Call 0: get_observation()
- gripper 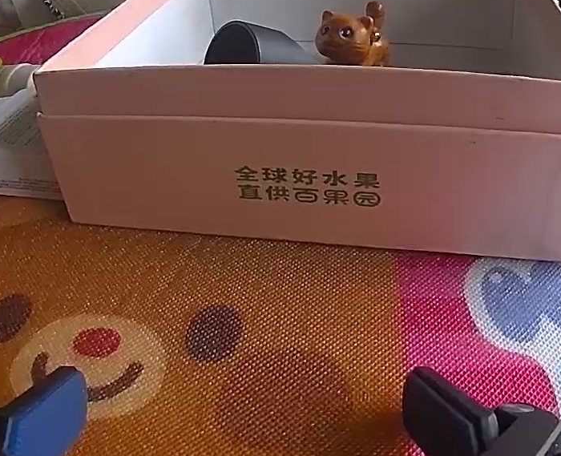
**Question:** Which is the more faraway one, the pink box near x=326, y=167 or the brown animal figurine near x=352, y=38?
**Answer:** the brown animal figurine

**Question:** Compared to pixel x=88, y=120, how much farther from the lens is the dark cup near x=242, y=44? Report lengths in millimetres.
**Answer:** 53 mm

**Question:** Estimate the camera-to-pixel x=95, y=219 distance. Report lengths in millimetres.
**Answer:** 227 mm

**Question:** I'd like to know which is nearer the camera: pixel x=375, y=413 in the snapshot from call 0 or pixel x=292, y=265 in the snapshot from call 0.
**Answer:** pixel x=375, y=413 in the snapshot from call 0

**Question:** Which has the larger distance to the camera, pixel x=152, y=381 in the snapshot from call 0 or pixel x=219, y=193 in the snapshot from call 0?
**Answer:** pixel x=219, y=193 in the snapshot from call 0

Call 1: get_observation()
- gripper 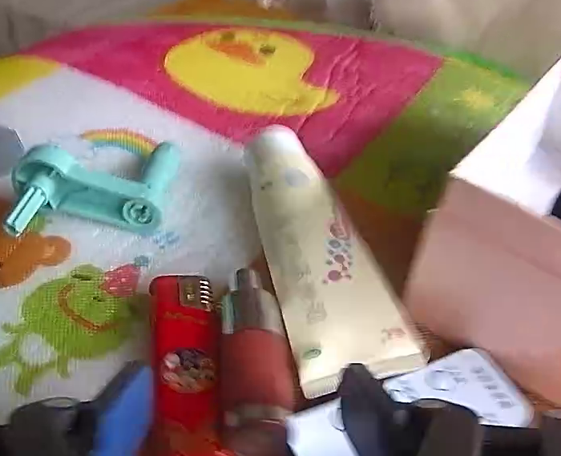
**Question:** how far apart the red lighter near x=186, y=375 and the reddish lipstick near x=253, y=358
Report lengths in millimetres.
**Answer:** 22 mm

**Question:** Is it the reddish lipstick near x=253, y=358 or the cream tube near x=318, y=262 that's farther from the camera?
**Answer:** the cream tube

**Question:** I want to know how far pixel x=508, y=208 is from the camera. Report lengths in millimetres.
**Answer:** 178 mm

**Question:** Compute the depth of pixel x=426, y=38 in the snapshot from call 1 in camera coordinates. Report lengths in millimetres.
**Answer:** 452 mm

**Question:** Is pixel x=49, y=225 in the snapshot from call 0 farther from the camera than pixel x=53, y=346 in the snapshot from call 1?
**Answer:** yes

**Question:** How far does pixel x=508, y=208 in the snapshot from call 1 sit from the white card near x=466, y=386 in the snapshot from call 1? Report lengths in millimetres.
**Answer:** 63 mm

